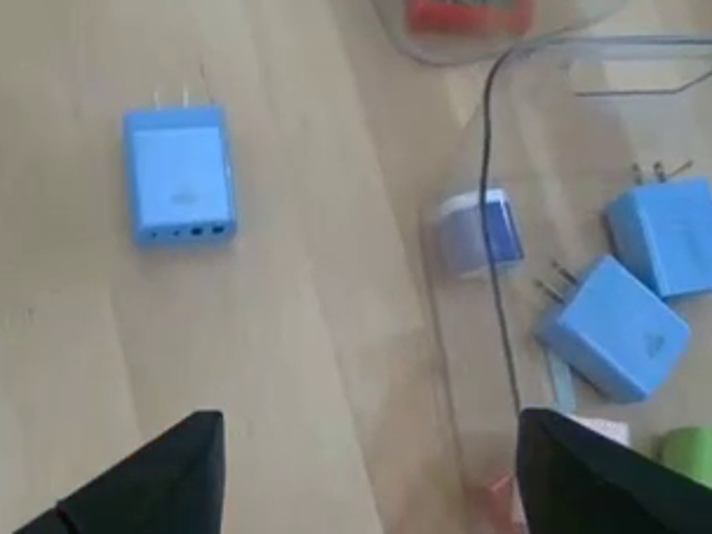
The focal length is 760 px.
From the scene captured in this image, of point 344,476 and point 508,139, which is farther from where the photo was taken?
point 508,139

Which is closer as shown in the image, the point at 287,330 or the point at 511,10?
the point at 287,330

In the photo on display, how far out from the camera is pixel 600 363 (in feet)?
1.171

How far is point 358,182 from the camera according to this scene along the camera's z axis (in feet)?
1.262

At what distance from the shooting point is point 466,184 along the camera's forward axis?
398 millimetres

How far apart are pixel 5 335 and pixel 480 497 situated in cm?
22.7

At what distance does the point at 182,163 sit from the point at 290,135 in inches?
2.57

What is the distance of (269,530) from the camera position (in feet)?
1.074

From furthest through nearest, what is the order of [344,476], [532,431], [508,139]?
[508,139] → [344,476] → [532,431]

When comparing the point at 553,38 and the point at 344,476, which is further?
the point at 553,38

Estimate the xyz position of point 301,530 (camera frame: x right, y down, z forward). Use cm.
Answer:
(-2.4, 11.7, 33.1)

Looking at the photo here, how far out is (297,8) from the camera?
40.4 cm

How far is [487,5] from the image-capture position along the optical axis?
0.415 m

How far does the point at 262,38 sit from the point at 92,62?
8.5 centimetres

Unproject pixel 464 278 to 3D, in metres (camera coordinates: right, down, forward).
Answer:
(0.052, 0.006, 0.380)

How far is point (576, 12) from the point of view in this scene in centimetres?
44.6

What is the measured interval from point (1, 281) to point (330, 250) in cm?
15.1

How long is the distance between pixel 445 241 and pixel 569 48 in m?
0.144

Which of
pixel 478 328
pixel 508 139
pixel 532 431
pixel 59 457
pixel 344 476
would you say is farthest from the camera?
pixel 508 139

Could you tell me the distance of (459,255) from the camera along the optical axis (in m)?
0.370

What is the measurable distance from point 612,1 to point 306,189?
218 mm

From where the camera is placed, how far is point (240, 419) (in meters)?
0.338

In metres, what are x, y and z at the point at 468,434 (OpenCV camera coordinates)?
(0.053, 0.079, 0.361)
